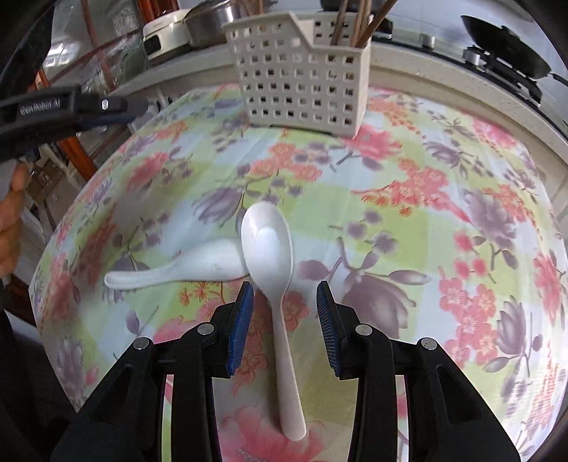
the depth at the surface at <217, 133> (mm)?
274 mm

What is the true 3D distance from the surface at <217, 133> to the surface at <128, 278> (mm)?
221 mm

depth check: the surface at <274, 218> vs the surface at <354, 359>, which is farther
The surface at <274, 218>

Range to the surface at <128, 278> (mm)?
154 mm

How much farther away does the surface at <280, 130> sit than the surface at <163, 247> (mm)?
78 mm

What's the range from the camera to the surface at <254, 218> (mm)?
156 mm

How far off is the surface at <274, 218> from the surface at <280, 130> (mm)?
151 mm

